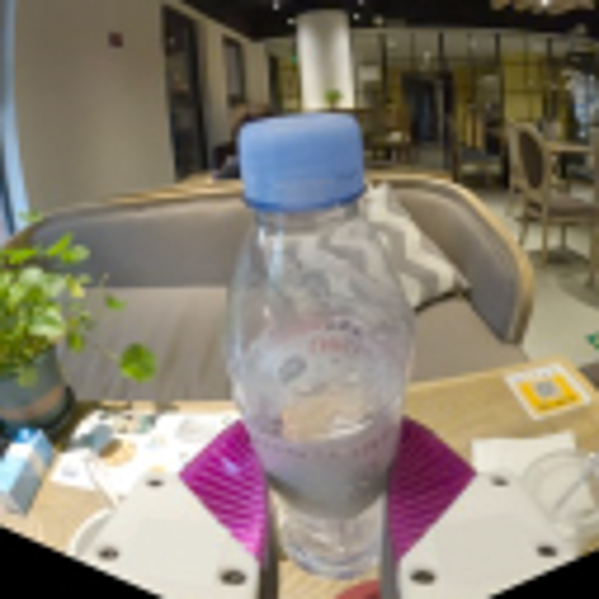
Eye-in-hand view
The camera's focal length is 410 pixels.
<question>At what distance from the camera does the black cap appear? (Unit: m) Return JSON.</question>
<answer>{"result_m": null}</answer>
